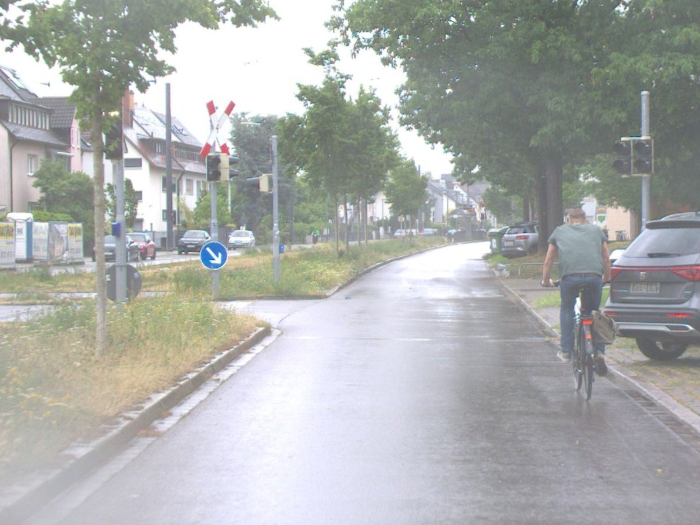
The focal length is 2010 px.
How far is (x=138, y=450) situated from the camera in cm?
1371

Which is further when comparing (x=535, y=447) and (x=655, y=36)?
(x=655, y=36)

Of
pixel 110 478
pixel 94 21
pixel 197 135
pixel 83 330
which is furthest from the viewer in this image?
pixel 197 135

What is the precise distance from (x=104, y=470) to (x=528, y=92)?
47.5 m

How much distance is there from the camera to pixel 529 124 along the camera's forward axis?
62548 millimetres

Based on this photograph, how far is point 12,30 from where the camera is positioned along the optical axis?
47.5 feet

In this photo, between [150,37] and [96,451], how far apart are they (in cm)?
820

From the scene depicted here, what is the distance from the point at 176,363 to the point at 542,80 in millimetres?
43128

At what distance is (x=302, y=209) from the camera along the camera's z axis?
42.9m

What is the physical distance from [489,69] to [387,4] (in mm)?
3600

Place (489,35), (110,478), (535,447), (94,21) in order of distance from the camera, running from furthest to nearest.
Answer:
(489,35) → (94,21) → (535,447) → (110,478)

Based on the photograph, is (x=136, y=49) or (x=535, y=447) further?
(x=136, y=49)

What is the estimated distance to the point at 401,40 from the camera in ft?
192

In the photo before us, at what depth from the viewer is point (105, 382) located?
651 inches

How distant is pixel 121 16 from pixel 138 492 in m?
8.92

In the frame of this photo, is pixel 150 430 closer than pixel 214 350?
Yes

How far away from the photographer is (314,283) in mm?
43045

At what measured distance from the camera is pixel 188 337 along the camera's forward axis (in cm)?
2206

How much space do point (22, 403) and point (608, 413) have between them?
6.25 m

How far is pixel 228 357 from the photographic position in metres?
20.9

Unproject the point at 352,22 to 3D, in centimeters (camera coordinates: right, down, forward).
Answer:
(8, -757, 6387)

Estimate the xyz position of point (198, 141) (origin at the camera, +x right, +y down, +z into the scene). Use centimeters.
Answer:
(-321, -255, 4289)

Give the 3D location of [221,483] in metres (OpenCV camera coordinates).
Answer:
(-0.76, 1.31, 12.03)
